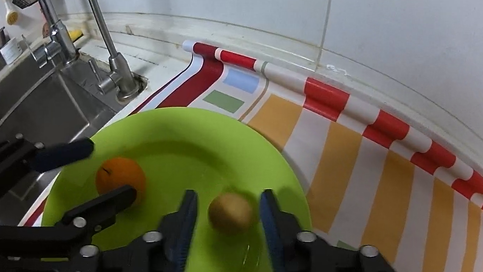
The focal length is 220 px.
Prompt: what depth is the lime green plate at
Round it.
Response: around 0.19 m

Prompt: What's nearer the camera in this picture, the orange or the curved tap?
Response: the orange

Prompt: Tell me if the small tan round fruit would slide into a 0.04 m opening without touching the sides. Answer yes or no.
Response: yes

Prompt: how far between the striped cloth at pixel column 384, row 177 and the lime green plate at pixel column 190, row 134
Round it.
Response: around 0.18 m

